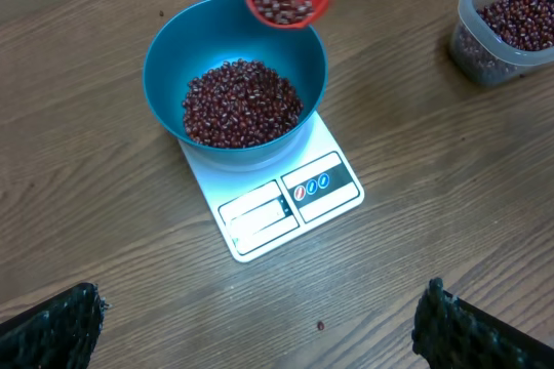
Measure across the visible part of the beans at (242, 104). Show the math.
Real size ≈ 12.6 cm
Edges: (183, 104), (302, 104)
Apparent size = 302 - 183 = 119 px
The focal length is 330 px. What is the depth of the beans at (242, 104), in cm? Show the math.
Distance from the camera = focal length × real size / apparent size = 330 × 12.6 / 119 = 34.9 cm
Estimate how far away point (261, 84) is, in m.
0.35
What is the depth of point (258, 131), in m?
0.33
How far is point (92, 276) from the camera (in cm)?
34.5
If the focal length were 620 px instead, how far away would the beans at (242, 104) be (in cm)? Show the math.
Distance from the camera = focal length × real size / apparent size = 620 × 12.6 / 119 = 65.6 cm
